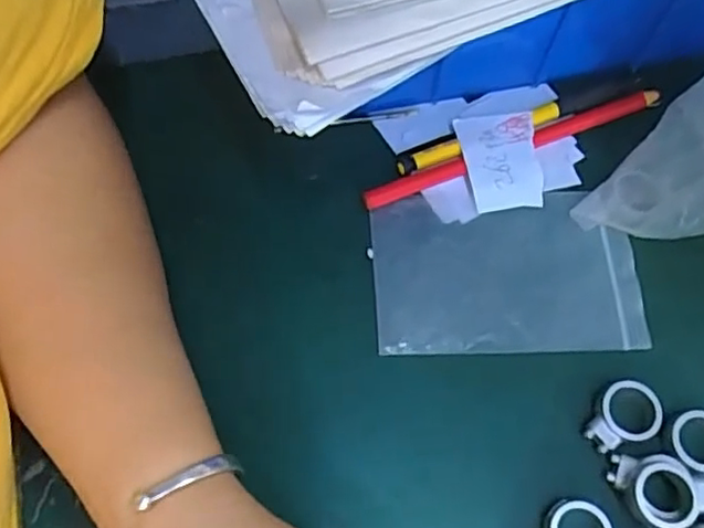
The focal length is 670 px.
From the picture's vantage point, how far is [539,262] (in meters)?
0.322

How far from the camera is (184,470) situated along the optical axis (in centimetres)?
22.1

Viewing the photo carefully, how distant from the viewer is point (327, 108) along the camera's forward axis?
23.1cm

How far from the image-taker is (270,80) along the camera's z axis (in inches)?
9.42

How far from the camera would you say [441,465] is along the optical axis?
0.283 metres

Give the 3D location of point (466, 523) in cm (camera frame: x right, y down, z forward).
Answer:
(4.7, 10.6, 27.4)

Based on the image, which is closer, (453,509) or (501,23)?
(501,23)

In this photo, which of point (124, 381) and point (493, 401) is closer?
point (124, 381)

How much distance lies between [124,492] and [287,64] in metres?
0.155

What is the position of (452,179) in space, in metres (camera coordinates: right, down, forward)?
(0.049, -0.042, 0.330)

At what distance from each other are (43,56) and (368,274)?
0.523 feet

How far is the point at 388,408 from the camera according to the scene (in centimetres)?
29.0

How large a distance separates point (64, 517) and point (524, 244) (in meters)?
0.234

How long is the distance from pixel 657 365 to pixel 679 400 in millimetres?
18

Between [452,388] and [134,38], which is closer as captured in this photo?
[452,388]

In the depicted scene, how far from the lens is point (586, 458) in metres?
0.286

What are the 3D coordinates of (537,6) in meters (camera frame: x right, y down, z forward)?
(0.065, -0.090, 0.233)

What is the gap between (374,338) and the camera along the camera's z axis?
0.301 metres

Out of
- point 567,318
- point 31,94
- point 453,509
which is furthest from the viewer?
point 567,318

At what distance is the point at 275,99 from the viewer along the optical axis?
235 millimetres

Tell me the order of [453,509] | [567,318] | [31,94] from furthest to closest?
1. [567,318]
2. [453,509]
3. [31,94]

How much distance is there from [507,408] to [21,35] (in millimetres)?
234
